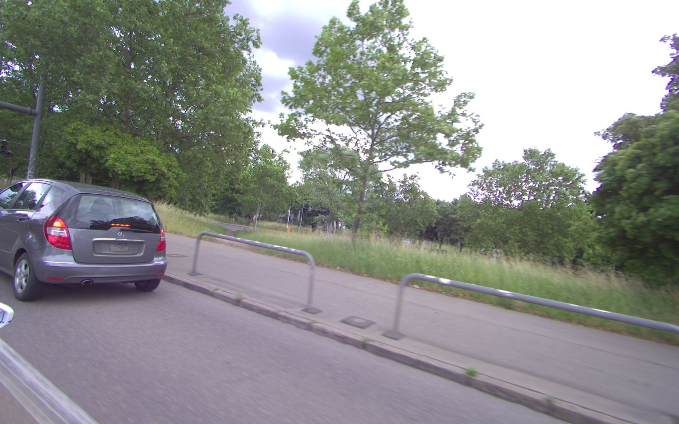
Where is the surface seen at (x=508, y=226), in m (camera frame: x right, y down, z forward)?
(18.45, 0.53, 38.44)

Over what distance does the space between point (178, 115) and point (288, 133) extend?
12483 mm

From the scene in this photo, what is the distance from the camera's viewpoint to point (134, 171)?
54.2 feet

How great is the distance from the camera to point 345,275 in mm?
9003

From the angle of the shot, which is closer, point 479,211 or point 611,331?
point 611,331

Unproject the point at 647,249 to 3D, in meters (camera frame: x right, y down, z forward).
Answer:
(7.33, 0.66, 8.35)

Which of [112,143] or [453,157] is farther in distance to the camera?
[112,143]

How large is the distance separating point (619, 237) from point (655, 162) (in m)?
1.94

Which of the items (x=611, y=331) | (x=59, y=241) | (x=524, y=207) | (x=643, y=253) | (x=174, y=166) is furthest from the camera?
(x=524, y=207)

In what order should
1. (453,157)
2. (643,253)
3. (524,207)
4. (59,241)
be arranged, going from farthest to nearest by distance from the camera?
(524,207)
(453,157)
(643,253)
(59,241)

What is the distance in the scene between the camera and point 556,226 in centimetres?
3430

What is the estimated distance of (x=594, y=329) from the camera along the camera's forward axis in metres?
6.53

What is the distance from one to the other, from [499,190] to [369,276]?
37.2 meters

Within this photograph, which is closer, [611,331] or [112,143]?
[611,331]

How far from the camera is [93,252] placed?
427 centimetres

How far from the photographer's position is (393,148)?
517 inches

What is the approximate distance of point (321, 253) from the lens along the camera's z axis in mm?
11068

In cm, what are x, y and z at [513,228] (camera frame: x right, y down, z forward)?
(1767, 66, 3578)

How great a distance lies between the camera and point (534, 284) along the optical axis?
845 cm

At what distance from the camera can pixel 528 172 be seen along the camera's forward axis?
128ft

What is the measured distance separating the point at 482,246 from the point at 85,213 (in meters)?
38.5

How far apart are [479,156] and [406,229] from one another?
3973 centimetres

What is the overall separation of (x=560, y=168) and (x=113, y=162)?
38.3 metres
